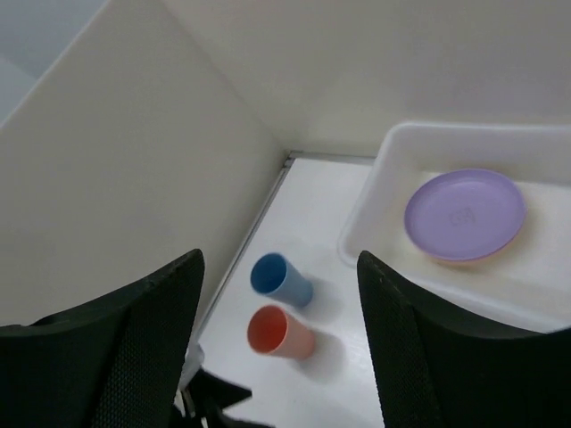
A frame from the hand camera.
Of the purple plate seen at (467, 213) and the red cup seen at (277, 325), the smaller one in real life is the red cup.
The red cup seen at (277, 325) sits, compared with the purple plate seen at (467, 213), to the left in the photo.
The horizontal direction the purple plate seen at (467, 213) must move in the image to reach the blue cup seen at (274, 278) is left.
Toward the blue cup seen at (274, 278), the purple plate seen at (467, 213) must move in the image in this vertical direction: down.
